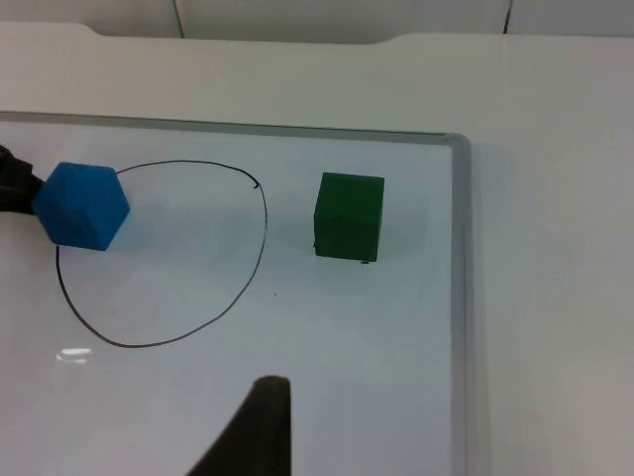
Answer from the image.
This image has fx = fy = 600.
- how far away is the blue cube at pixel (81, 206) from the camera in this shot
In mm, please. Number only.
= 462
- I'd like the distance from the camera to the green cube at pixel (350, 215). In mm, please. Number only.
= 445
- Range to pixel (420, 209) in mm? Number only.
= 516
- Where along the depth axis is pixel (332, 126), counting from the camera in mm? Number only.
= 603
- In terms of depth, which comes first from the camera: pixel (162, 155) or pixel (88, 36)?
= pixel (162, 155)
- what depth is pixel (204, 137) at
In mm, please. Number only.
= 597
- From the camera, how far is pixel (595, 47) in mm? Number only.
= 669
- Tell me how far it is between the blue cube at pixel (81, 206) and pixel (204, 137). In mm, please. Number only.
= 171
